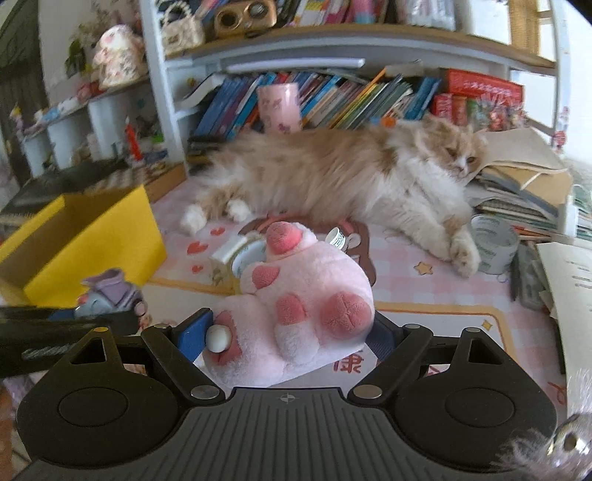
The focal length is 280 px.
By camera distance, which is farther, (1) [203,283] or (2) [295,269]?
(1) [203,283]

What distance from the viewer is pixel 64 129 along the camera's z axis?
34.13 inches

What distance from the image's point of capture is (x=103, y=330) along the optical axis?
0.076 metres

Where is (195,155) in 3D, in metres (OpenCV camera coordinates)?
(-0.235, -0.236, 0.663)

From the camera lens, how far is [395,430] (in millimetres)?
43

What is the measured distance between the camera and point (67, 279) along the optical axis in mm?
212

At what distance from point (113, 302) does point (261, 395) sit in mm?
162

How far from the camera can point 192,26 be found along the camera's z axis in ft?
1.472

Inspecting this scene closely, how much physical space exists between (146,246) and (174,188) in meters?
0.311

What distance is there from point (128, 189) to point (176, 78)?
466 millimetres

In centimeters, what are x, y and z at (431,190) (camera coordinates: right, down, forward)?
(21.0, -8.1, 35.4)

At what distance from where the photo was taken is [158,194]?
22.05 inches

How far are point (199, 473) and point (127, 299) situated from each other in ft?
0.579

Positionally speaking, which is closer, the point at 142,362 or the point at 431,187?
the point at 142,362

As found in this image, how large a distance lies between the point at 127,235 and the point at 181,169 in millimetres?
376

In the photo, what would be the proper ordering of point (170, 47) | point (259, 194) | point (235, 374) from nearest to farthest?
point (235, 374)
point (259, 194)
point (170, 47)

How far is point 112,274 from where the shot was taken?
177 millimetres

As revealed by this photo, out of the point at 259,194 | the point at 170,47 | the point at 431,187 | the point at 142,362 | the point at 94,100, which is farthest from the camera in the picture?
the point at 94,100

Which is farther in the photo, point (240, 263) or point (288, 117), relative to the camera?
point (288, 117)

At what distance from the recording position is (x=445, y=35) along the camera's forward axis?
0.328 m

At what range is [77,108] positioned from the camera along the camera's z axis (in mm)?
718

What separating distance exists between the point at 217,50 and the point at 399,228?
0.543 metres

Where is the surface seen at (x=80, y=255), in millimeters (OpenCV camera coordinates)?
(-214, 10, 230)
